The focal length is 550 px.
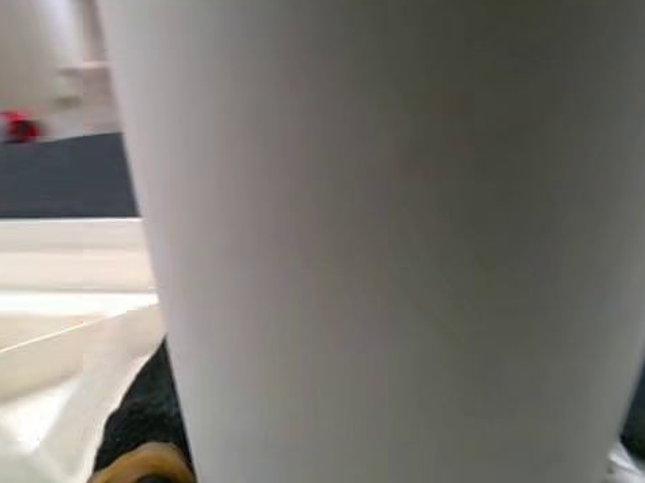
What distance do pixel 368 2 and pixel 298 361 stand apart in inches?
1.34

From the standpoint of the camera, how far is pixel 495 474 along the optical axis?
0.063 metres

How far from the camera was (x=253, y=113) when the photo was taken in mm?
46

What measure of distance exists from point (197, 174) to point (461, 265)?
2.6 centimetres

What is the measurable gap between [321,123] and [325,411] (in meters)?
0.031

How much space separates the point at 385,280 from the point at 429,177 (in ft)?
0.035

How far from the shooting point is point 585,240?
0.050 m

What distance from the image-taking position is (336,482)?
6.3 cm

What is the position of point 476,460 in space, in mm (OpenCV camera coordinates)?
(17, 24, 61)

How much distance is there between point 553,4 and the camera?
1.63 inches

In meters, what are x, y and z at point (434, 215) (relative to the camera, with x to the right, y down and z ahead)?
(0.009, -0.002, 0.047)

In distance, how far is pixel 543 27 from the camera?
42 millimetres

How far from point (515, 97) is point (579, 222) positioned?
0.013 m

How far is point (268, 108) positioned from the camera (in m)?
0.045

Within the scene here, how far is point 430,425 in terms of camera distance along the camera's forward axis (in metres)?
0.058

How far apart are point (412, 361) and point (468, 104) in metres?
0.025

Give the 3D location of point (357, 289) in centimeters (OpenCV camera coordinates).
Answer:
(0.3, 0.4, 5.1)

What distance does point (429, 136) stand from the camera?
44mm
